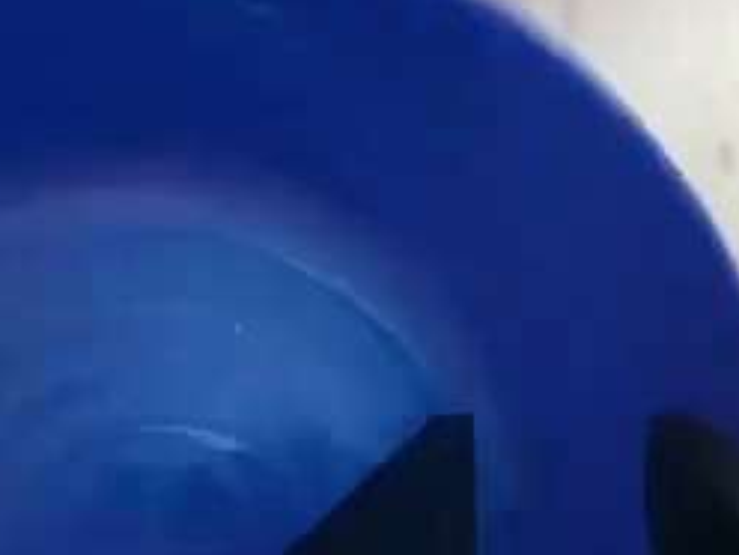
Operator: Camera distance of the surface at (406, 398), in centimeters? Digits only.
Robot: 13.8
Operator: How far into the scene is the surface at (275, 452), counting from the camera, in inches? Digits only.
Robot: 5.5
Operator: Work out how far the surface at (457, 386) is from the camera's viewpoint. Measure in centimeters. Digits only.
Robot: 13.7
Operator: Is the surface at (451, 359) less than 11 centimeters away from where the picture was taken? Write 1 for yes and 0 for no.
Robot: 0
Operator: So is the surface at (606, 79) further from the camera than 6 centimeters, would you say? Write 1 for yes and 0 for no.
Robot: 1
